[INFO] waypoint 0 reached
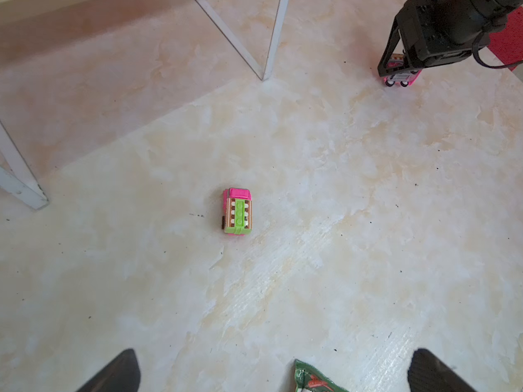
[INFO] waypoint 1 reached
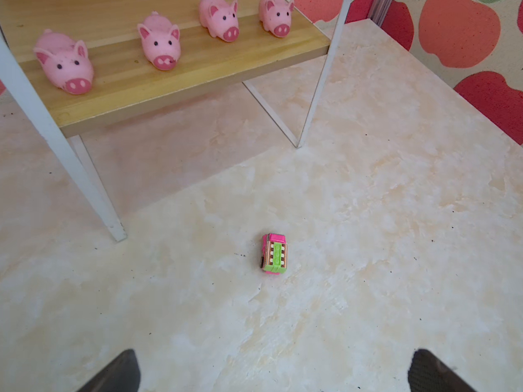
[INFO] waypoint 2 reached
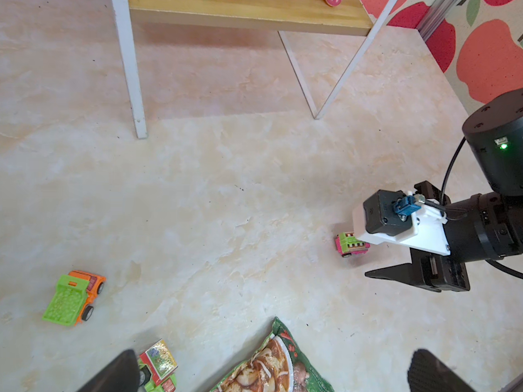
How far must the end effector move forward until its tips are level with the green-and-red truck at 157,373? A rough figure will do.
10 centimeters from the fingertips.

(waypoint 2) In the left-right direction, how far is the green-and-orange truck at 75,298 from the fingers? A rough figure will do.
Estimate: 18 centimeters left.

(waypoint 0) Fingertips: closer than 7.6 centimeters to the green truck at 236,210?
nope

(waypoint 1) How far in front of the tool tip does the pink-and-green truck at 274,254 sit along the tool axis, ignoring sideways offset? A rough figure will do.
The pink-and-green truck at 274,254: 20 centimeters.

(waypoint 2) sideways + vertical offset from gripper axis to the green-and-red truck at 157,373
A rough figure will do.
11 centimeters left and 16 centimeters down, roughly.

